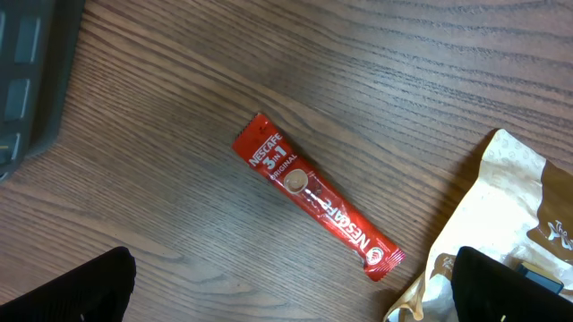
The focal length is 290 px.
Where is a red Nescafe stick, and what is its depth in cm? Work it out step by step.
Location: (261, 146)
Endpoints: (245, 129), (389, 270)
Apparent span = √((389 − 245)² + (270 − 129)²) = 202 px
True span ≈ 15.4 cm
Distance from the camera = focal length × true span / apparent span = 290 × 15.4 / 202 = 22.1 cm
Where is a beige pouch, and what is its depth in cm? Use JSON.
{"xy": [510, 220], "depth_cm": 18.5}
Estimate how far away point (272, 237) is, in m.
0.238
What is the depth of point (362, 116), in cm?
20.4
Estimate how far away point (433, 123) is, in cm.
20.1
